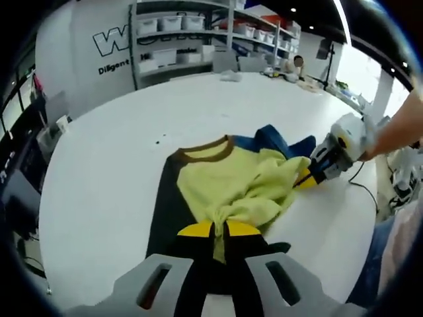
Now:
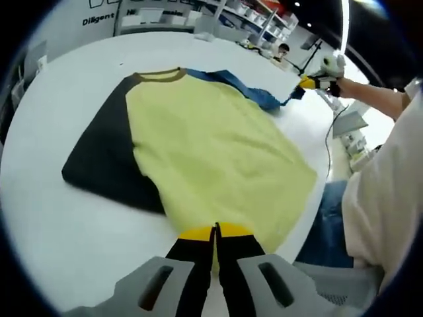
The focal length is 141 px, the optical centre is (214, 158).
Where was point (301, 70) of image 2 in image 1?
[325, 82]
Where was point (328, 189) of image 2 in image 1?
[374, 234]
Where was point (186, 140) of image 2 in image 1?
hidden
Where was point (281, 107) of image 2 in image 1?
hidden
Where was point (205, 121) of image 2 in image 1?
[274, 218]
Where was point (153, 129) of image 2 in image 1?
hidden
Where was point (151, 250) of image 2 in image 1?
out of view
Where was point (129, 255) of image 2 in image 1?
out of view
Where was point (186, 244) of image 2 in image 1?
on the gripper
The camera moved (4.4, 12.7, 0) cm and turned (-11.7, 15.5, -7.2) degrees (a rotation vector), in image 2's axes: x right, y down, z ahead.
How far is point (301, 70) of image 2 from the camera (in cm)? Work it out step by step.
Match in image 1: (325, 82)
Lens distortion: too large to triangulate
Depth ≈ 148.5 cm
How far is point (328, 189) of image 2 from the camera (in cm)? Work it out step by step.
Match in image 1: (374, 234)
Lens distortion: too large to triangulate
Depth ≈ 26.6 cm
